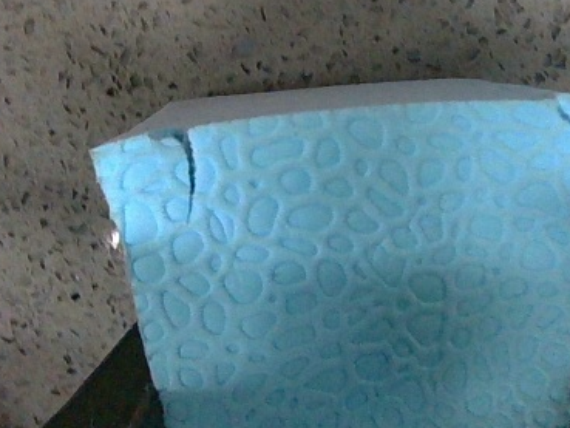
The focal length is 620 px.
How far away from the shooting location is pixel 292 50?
0.403 feet

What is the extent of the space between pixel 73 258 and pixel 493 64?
9.7 centimetres

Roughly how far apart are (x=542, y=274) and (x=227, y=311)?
3.5 cm

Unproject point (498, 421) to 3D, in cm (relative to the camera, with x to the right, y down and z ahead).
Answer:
(2.5, 2.4, 7.3)

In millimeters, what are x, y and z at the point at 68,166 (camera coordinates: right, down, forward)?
(-45, -10, 128)

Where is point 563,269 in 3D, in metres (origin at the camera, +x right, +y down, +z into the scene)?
(0.031, 0.006, 0.069)

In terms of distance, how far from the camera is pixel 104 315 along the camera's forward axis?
5.33 inches

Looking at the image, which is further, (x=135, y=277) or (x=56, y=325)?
(x=56, y=325)

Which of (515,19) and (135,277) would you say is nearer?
(135,277)

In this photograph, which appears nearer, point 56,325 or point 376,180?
point 376,180

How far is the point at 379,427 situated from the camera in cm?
7.2

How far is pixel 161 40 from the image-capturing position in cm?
12.2

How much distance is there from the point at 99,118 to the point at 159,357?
0.071 m

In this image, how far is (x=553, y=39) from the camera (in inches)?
4.86

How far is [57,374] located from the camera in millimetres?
138

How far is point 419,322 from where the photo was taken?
0.069 metres

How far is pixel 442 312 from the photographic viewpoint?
0.069 metres

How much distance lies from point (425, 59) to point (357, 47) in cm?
1.4

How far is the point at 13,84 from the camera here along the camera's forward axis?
0.124 metres
